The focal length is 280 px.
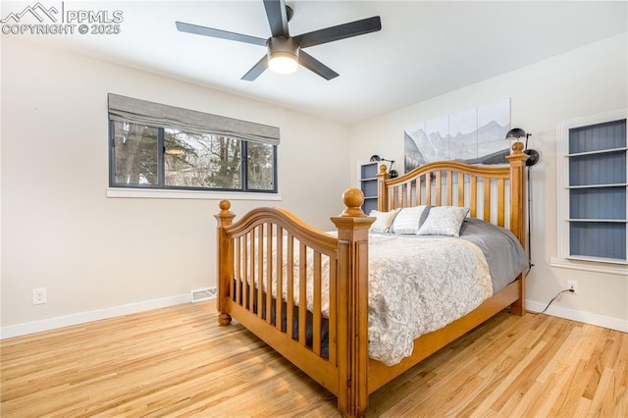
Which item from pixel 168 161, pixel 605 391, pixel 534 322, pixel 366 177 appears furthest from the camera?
pixel 366 177

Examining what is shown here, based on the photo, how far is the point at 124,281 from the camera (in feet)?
8.86

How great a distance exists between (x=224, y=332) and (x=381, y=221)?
189 cm

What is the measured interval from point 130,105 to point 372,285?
281 centimetres

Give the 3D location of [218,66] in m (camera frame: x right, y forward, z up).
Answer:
(-0.91, 2.71, 1.36)

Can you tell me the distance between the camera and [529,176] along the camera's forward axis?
8.93ft

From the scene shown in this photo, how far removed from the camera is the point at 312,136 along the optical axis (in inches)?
163

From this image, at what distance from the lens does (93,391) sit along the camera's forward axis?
5.09 feet

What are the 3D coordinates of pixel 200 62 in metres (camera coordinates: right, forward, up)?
(-1.06, 2.64, 1.37)

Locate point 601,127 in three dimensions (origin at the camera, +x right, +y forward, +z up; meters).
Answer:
(2.42, 2.38, 0.69)

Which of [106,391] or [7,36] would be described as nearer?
[106,391]

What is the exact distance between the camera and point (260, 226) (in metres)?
1.96

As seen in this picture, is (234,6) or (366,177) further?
(366,177)

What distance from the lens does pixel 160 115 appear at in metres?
2.88

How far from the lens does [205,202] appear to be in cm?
320

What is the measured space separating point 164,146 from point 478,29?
3039mm

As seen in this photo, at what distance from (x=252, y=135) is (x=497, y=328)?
317cm

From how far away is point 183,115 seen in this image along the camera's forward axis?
3.02 meters

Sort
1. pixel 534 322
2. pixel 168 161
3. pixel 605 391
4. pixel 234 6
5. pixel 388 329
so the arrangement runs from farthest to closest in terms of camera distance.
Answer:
pixel 168 161, pixel 534 322, pixel 234 6, pixel 605 391, pixel 388 329

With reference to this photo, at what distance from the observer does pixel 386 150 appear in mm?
4047

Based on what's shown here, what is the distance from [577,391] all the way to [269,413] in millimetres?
1618

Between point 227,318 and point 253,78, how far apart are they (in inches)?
80.2

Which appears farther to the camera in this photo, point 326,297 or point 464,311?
point 464,311
